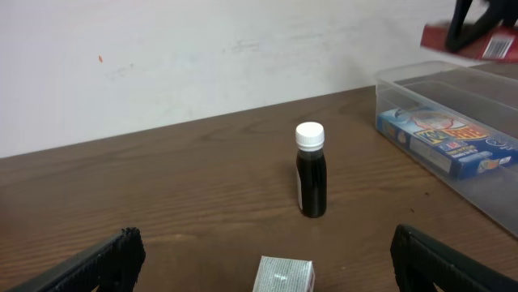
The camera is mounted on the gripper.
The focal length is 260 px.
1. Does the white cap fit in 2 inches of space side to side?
yes
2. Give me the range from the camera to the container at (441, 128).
12.6 inches
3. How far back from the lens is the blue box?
11.4 inches
